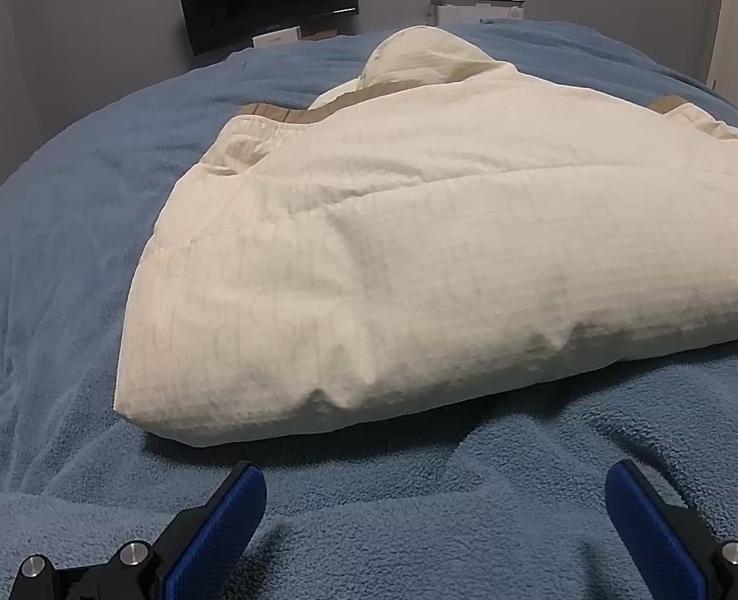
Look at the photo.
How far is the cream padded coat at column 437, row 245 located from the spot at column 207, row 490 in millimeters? About 150 mm.
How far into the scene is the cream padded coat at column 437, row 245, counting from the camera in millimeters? About 173 mm.
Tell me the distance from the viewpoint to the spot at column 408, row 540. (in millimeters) About 127 mm.
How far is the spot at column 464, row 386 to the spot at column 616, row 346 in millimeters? About 72 mm.
